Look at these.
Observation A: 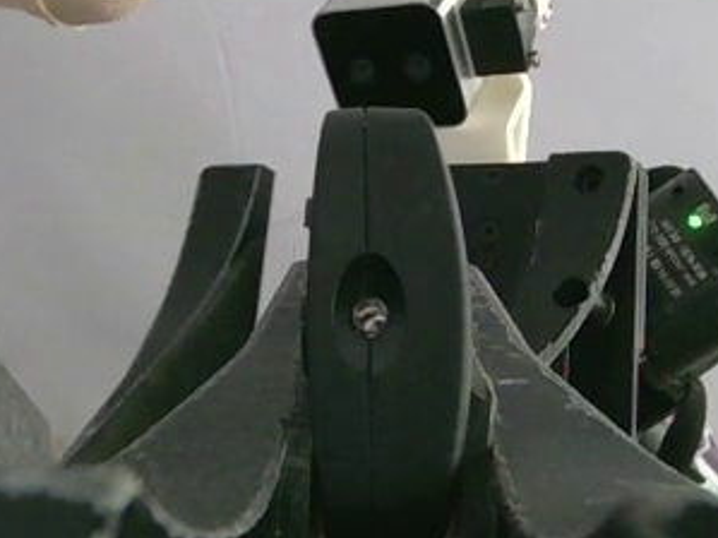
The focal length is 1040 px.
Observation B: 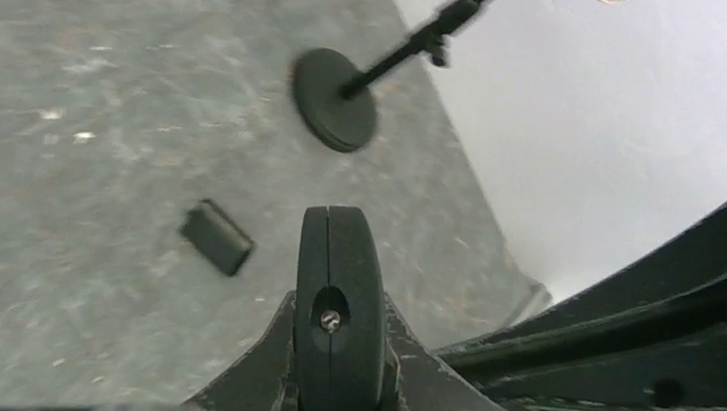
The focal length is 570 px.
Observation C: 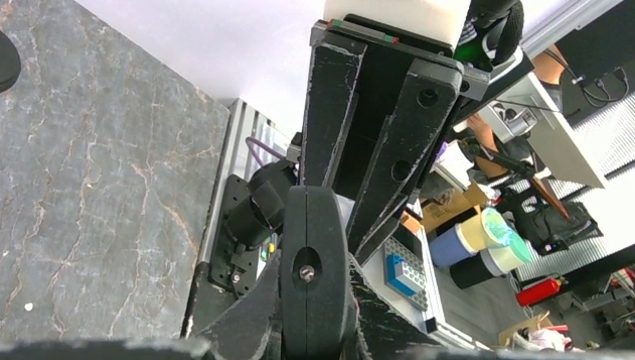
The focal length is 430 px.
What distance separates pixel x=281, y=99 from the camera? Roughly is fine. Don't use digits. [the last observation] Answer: Eight hundred thirty-six millimetres
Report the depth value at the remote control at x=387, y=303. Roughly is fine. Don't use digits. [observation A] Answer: Eighty-five millimetres
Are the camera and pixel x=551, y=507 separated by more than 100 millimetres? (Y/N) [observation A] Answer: N
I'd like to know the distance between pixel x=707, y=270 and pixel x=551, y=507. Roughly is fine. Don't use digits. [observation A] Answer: Two hundred sixty-six millimetres
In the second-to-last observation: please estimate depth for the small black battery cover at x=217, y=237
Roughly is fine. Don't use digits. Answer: Four hundred forty-five millimetres
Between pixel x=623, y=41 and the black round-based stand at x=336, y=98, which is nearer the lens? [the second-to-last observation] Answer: The black round-based stand at x=336, y=98
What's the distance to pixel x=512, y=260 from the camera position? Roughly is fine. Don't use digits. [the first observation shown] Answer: Two hundred sixty-four millimetres
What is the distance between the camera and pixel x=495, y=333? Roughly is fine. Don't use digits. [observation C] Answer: Two thousand nine hundred seventy-nine millimetres
